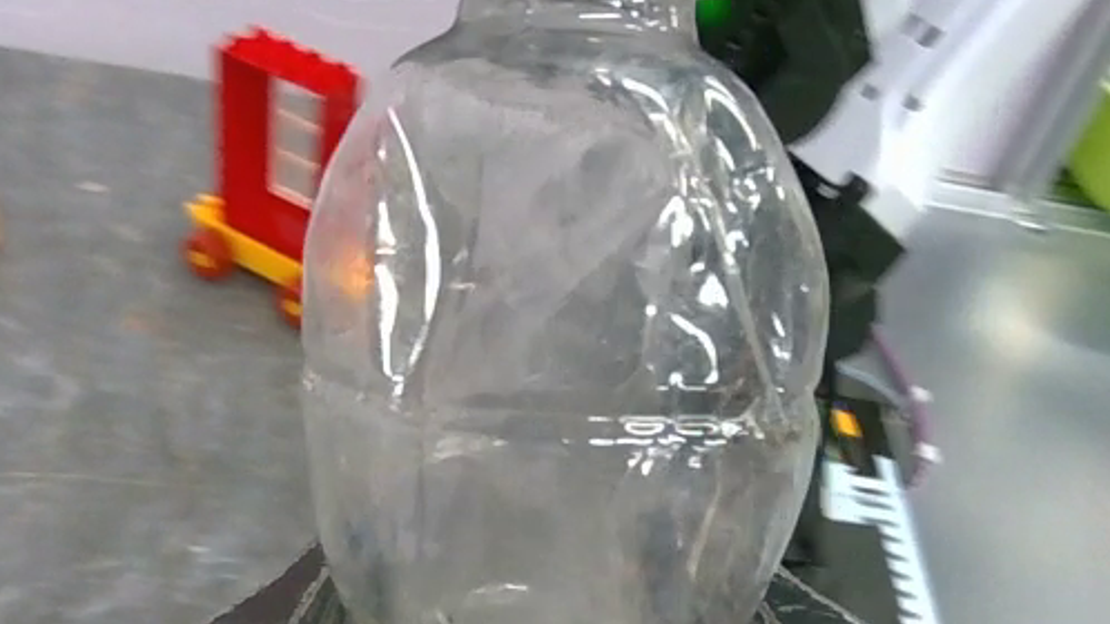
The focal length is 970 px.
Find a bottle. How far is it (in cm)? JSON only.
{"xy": [565, 250], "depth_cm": 8.4}
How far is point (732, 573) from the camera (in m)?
0.093
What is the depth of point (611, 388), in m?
0.085
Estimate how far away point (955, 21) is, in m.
0.370
